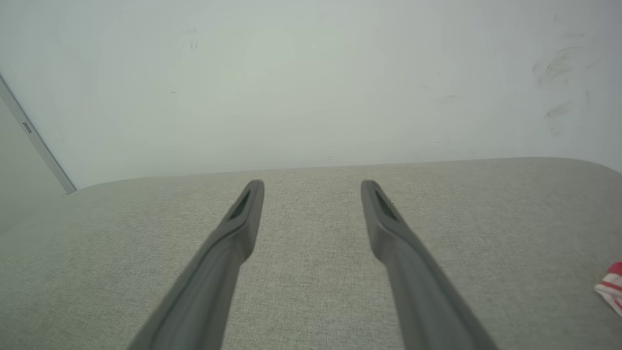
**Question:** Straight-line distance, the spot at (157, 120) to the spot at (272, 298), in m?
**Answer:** 0.654 meters.

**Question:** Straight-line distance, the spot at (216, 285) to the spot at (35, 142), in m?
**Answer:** 1.181 meters.

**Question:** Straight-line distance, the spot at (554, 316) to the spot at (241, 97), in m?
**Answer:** 0.626 meters.

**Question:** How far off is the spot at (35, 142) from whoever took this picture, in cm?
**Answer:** 79.1 centimeters.

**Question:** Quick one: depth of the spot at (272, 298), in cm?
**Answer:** 23.0 centimeters.

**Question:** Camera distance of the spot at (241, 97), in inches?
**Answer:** 23.5 inches.

